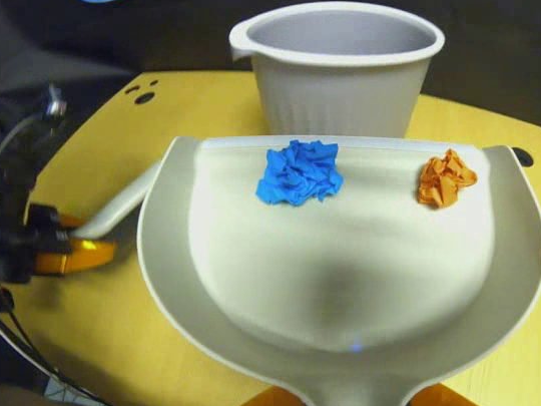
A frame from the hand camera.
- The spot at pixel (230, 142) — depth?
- around 8.3 inches
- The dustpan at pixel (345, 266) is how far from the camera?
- around 6.6 inches
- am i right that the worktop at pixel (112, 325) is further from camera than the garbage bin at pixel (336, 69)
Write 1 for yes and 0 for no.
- 1
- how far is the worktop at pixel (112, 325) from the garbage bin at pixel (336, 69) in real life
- around 16.3 inches
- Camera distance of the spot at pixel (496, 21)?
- around 12.3 inches
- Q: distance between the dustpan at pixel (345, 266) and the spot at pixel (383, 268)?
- around 0.8 inches
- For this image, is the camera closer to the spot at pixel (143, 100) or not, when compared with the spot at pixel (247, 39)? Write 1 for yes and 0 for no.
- 0
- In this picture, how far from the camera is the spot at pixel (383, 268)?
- around 6.4 inches
